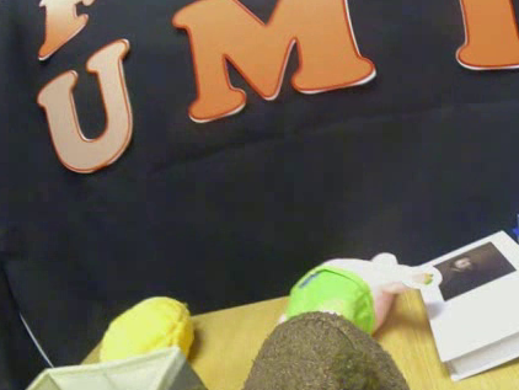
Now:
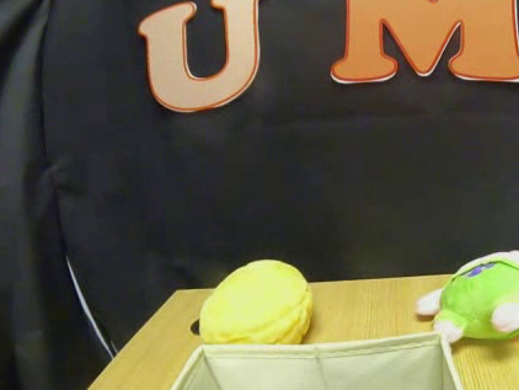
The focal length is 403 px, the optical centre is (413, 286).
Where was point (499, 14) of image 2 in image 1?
[332, 21]
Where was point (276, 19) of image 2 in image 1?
[140, 72]
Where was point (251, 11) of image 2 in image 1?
[118, 71]
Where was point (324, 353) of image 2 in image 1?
[108, 369]
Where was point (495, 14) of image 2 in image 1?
[327, 22]
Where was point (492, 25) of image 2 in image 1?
[326, 33]
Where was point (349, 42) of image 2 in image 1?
[200, 83]
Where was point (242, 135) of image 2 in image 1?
[135, 186]
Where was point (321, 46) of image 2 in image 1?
[181, 89]
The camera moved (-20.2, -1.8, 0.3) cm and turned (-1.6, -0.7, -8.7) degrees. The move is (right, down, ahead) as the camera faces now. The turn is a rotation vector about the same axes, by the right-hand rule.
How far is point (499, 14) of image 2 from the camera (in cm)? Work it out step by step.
Match in image 1: (332, 21)
Lens distortion: too large to triangulate
Depth ≈ 53.9 cm
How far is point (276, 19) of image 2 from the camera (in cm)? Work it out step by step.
Match in image 1: (140, 72)
Lens distortion: too large to triangulate
Depth ≈ 53.1 cm
